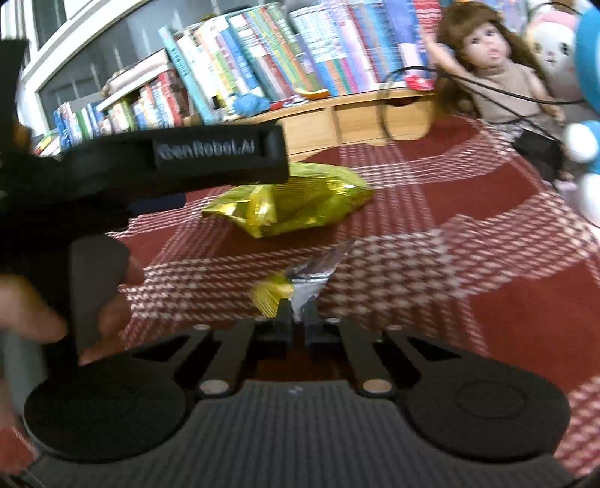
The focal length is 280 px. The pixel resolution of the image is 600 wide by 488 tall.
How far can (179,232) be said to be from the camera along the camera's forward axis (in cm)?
32.2

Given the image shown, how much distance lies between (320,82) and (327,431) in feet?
1.626

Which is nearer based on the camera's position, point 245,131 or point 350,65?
point 245,131

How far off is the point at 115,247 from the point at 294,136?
15.44 inches

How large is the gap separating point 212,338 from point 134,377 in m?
0.031

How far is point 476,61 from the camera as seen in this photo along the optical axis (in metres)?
0.254

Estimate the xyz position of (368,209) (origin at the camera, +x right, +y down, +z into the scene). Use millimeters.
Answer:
(67, -29, 255)

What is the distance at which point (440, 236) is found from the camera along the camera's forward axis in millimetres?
198

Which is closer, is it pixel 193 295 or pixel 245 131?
pixel 245 131

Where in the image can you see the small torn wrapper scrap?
(296, 287)

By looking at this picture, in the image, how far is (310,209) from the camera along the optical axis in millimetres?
236

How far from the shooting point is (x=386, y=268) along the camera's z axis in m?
0.187

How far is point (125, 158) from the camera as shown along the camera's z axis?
71mm

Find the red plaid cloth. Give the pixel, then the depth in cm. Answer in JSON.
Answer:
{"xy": [469, 240], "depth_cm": 18.1}

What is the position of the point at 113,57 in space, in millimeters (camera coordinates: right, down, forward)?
(-582, -581, 599)

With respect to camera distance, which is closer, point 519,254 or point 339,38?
point 519,254

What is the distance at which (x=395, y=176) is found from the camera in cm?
30.0

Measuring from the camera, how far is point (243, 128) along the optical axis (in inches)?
3.73

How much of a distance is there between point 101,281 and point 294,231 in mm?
178
